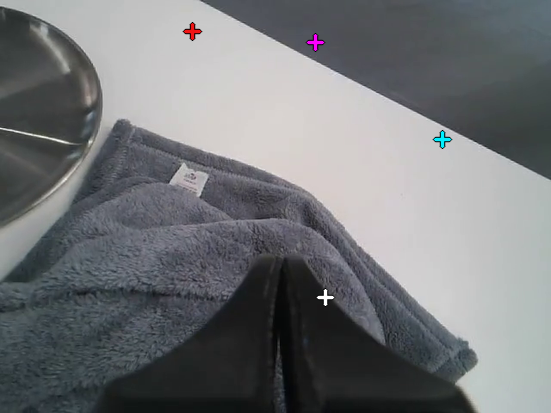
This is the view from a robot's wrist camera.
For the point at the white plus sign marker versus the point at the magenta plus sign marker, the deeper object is the point at the magenta plus sign marker.
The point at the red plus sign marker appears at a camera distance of 481 mm.
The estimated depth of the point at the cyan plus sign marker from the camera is 490 mm.
